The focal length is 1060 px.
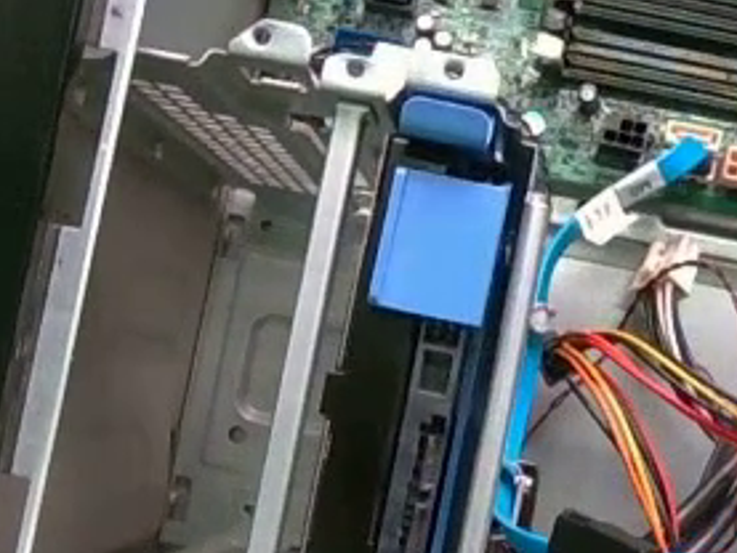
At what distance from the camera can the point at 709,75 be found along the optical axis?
0.324 m

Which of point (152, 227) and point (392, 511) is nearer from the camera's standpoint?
point (392, 511)

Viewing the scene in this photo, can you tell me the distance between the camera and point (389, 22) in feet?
1.128

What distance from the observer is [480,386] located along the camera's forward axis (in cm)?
19.8

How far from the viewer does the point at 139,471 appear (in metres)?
0.305

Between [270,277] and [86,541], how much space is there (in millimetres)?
117

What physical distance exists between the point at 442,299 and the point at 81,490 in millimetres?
116

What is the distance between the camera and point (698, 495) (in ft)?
0.876

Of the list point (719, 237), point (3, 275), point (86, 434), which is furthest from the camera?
point (719, 237)

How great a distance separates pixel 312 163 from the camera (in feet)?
0.930

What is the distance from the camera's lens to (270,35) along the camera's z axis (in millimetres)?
202

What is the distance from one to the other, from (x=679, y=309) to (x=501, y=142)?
0.508 feet

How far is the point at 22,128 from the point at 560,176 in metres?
0.187

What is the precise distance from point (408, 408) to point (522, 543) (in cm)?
6.2

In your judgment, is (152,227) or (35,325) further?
(152,227)

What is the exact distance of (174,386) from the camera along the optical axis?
33.5 centimetres

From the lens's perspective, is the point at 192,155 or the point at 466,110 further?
the point at 192,155

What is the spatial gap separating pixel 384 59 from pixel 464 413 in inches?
2.65

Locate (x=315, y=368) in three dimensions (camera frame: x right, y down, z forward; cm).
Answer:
(-1.0, 1.8, 20.1)

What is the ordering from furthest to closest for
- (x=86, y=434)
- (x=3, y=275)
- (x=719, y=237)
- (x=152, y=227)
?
(x=719, y=237) → (x=152, y=227) → (x=86, y=434) → (x=3, y=275)

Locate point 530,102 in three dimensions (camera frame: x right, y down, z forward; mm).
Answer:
(52, -55, 336)

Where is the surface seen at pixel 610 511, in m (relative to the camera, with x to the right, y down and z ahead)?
(0.078, 0.076, 0.329)

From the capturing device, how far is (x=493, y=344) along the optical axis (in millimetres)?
201
